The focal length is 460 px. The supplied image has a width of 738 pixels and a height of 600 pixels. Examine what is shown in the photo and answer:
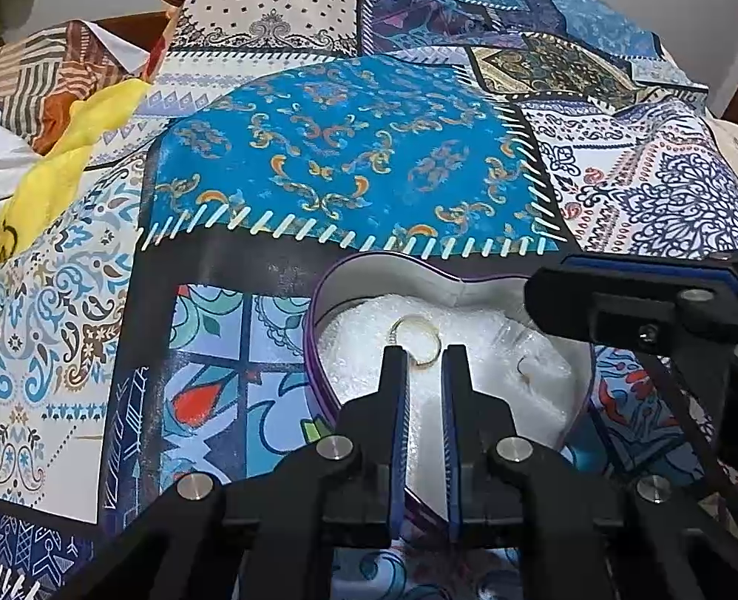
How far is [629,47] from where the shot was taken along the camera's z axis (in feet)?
1.85

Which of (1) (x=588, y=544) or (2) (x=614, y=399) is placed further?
(2) (x=614, y=399)

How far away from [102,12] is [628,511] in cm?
166.9

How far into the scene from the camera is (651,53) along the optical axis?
570 mm

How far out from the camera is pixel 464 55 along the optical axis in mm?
394

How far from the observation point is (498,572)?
0.409 feet

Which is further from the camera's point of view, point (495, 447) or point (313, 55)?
point (313, 55)

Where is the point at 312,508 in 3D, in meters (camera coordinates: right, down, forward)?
(-0.010, 0.034, 0.068)

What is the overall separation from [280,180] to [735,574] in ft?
0.72

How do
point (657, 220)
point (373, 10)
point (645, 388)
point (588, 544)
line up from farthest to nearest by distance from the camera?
1. point (373, 10)
2. point (657, 220)
3. point (645, 388)
4. point (588, 544)

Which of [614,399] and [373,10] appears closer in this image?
[614,399]

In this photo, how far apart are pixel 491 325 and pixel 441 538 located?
0.260ft

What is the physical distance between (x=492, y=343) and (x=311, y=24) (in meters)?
0.44

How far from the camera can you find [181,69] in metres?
0.41

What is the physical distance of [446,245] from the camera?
0.22 m

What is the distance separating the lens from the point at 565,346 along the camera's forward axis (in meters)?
0.15

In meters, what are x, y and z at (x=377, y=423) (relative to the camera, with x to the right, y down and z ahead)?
(0.001, 0.026, 0.092)

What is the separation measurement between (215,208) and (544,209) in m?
0.17

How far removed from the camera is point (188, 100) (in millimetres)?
396

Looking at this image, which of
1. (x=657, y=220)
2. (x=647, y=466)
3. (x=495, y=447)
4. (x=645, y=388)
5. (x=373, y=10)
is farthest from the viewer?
(x=373, y=10)

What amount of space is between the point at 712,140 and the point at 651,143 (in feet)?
0.20

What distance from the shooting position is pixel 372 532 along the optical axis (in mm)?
70

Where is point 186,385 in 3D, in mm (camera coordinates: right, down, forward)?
(-67, 32, 156)
